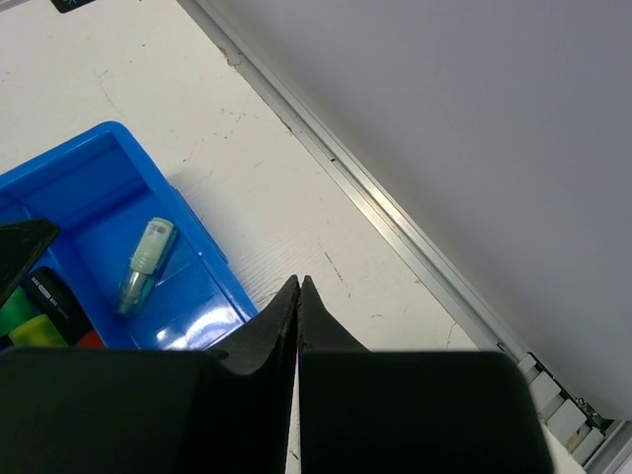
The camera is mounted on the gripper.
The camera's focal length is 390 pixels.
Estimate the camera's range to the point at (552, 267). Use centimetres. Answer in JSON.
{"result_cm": 29.2}
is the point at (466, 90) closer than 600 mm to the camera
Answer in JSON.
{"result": true}
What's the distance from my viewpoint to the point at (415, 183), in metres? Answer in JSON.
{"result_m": 0.365}
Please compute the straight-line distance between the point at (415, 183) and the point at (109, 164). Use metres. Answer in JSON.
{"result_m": 0.264}
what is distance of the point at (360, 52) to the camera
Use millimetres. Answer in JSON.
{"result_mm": 323}
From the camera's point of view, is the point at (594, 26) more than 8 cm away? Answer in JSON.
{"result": true}
